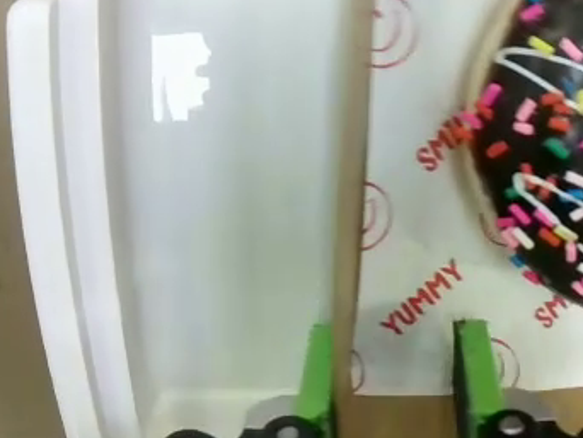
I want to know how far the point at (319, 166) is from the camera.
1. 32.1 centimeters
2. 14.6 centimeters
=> 2
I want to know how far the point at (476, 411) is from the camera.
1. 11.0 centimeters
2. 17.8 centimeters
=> 1
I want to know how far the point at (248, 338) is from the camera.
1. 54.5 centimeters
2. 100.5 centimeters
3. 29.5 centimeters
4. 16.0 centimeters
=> 4
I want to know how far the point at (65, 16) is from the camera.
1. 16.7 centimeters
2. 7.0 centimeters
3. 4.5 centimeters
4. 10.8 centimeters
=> 4
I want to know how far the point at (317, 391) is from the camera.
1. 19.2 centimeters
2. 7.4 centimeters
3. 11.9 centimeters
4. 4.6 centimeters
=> 3
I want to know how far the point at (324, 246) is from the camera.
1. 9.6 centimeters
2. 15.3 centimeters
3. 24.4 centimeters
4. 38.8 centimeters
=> 2
